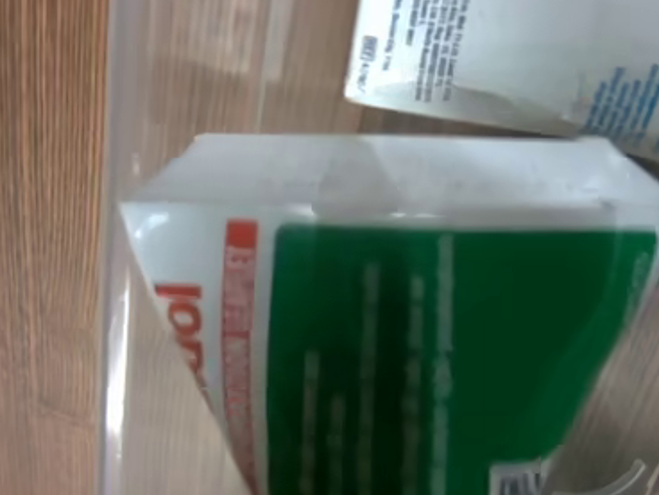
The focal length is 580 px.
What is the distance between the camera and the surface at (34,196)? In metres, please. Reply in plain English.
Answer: The depth of the surface at (34,196) is 0.20 metres.
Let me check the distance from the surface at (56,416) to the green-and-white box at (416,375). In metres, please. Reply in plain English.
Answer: The surface at (56,416) and the green-and-white box at (416,375) are 0.21 metres apart.
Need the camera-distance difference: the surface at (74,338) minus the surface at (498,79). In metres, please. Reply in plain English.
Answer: The surface at (74,338) is more remote from the camera than the surface at (498,79) by 0.11 metres.
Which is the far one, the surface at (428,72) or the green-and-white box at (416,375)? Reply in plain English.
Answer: Out of the surface at (428,72) and the green-and-white box at (416,375), the one further from the camera is the surface at (428,72).
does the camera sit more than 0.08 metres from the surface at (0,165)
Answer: yes
